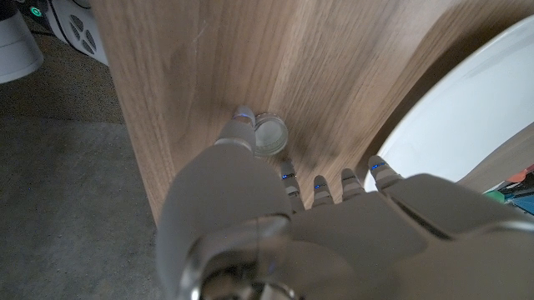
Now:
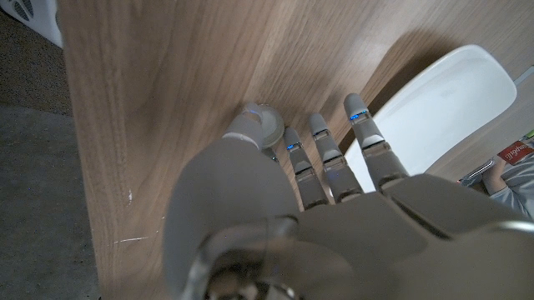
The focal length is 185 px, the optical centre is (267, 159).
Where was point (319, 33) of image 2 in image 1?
[335, 43]
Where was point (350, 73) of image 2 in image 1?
[377, 72]
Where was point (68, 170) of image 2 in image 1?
[136, 170]
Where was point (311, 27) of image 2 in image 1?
[326, 40]
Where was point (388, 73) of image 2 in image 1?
[425, 62]
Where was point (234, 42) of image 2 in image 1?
[251, 71]
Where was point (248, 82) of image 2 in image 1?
[268, 102]
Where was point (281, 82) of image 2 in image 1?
[301, 96]
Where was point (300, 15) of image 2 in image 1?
[313, 31]
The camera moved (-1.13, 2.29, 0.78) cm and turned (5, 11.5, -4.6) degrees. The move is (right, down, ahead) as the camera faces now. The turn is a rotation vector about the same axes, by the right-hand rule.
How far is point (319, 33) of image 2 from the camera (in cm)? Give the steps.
Match in image 1: (335, 43)
Lens distortion: small, but non-square pixels can throw off triangulation
Depth by eye ≈ 12.8 cm
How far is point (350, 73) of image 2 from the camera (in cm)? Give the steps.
Match in image 1: (377, 72)
Lens distortion: small, but non-square pixels can throw off triangulation
Depth by eye ≈ 15.6 cm
